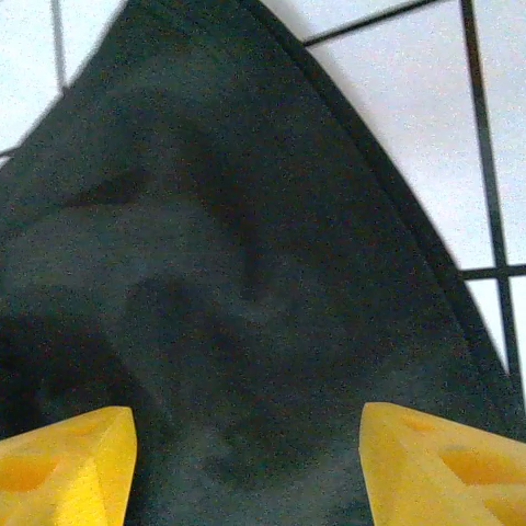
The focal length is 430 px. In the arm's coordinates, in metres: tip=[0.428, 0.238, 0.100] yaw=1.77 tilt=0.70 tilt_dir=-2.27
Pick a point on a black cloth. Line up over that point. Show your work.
Black cloth: at (199, 251)
Going straight down, the gripper lands at: (346, 367)
Error right in the image: about -0.064 m
Error up in the image: about 0.049 m
Image right, in the arm's axes = (cos(yaw), sin(yaw)) = (cos(1.77), sin(1.77)) = (-0.198, 0.980)
Image up, in the arm's axes = (-sin(yaw), cos(yaw)) = (-0.980, -0.198)
Move = error right * image right + error up * image up = -0.064 * (-0.198, 0.980) + 0.049 * (-0.980, -0.198) = (-0.035, -0.072) m
New position = tip + move = (0.428, 0.238) + (-0.035, -0.072) = (0.393, 0.166) m
Distance to move = sqrt((-0.035)^2 + (-0.072)^2) = 0.080 m
Lined up already (within 0.02 m)? 0.080 >= 0.02, so no
